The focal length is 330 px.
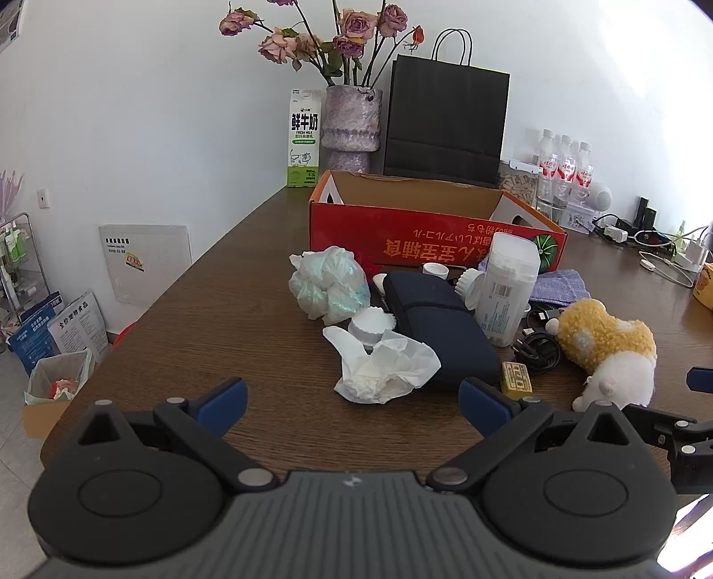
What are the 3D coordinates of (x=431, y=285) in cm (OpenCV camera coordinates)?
(6.8, -1.1, 28.8)

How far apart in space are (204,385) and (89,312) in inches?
52.48

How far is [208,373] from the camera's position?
0.222 m

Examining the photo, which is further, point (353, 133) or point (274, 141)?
point (274, 141)

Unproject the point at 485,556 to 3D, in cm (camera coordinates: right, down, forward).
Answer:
(2.0, 4.0, 3.7)

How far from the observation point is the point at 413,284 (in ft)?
0.938

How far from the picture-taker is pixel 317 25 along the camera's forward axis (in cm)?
61.0

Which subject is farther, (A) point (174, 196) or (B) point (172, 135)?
(A) point (174, 196)

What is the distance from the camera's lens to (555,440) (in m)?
0.081

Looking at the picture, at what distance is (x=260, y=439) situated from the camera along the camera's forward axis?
181 millimetres

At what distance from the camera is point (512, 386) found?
0.698ft

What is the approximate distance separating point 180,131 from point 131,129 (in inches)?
7.92

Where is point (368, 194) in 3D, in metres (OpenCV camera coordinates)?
(0.024, -0.170, 0.531)

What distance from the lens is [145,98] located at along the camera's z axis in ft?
2.345

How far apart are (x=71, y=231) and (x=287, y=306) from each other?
129.0cm

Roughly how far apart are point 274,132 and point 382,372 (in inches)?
30.13

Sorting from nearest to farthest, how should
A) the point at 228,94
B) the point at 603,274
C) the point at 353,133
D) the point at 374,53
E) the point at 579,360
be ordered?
1. the point at 579,360
2. the point at 603,274
3. the point at 374,53
4. the point at 353,133
5. the point at 228,94

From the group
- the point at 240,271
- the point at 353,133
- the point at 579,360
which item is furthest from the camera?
the point at 353,133

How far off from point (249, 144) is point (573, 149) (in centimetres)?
86.2

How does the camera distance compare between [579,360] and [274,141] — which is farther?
[274,141]

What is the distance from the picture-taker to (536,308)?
0.307 metres

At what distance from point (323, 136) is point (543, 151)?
54.5 centimetres

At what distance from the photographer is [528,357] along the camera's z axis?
23.7 cm
